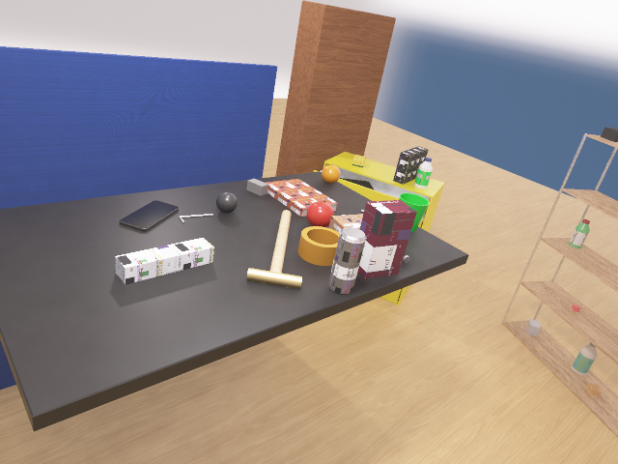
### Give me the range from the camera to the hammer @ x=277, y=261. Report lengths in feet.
3.3

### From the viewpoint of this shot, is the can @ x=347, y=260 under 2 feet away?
No.

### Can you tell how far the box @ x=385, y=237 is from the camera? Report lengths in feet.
3.3

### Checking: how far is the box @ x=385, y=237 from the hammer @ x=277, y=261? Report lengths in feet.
0.8

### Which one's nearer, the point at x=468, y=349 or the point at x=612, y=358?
point at x=612, y=358

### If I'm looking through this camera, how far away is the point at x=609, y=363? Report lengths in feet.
7.7

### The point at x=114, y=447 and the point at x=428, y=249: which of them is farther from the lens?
point at x=114, y=447

